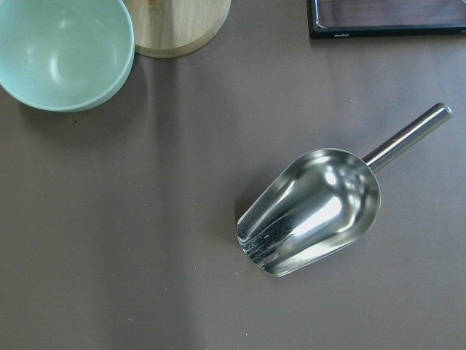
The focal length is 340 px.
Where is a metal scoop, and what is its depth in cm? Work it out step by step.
Position in the image: (321, 204)
Edges: (317, 150), (378, 211)
Size in pixels = √((378 − 317)² + (211 − 150)²) = 86 px
Physical size ≈ 8.3 cm
Depth = focal length × physical size / size in pixels = 340 × 8.3 / 86 = 32.8 cm
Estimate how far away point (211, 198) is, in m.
0.361
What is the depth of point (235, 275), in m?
0.355
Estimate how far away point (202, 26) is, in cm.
36.4
